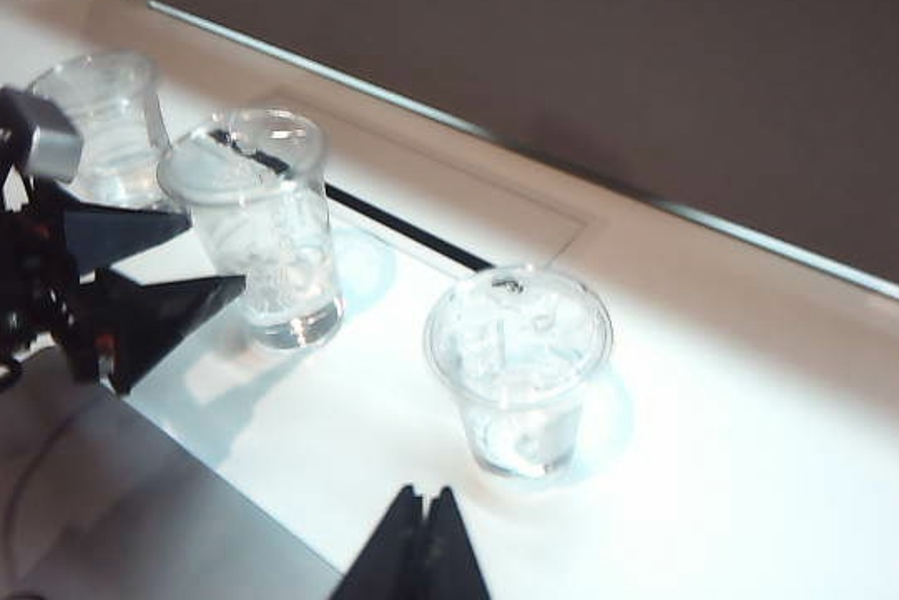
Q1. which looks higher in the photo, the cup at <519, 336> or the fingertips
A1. the cup at <519, 336>

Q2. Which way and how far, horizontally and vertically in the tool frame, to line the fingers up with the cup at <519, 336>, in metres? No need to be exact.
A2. right: 0.01 m and down: 0.16 m

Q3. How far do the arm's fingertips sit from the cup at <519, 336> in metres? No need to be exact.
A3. 0.28 m

